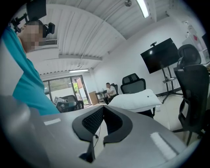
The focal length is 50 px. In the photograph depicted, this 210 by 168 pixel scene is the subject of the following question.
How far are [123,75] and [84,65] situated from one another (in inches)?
102.95

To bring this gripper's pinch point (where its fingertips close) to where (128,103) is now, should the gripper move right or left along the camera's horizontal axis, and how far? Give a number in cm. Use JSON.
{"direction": "right", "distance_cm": 28.7}

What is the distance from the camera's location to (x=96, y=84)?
12.632 feet

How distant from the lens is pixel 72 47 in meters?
1.46

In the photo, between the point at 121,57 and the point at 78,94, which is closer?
the point at 121,57

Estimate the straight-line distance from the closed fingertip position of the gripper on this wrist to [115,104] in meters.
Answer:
0.58

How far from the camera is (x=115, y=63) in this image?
2.38m

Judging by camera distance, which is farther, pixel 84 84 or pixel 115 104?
pixel 84 84

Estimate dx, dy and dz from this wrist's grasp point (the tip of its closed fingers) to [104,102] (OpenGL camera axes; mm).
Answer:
(10, -1284, -3004)

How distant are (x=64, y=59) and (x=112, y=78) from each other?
251.1cm

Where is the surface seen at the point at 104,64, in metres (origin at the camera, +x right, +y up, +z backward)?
(0.003, 1.106, -2.923)

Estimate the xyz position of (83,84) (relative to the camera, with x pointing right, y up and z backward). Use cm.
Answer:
(-176.6, -18.7, -385.4)

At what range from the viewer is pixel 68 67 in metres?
2.63

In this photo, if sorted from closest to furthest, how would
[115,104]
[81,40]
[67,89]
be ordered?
[115,104]
[81,40]
[67,89]

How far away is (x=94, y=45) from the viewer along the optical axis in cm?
184.0

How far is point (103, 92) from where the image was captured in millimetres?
2863

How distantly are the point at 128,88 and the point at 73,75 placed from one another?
383.0cm

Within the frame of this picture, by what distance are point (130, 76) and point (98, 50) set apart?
2.15 metres

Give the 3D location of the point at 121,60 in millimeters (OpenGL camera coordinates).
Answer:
(797, 1042, -2126)

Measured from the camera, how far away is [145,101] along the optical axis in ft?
1.35

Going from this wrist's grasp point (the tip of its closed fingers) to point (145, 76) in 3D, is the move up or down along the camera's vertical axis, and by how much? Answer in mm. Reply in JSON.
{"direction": "up", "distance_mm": 291}

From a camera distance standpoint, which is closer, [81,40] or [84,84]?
[81,40]

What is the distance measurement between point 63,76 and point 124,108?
159.75 inches

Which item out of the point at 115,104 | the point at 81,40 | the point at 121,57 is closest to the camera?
the point at 115,104

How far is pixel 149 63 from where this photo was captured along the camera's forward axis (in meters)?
1.14

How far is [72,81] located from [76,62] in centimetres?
159.4

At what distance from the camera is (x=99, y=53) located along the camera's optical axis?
8.178ft
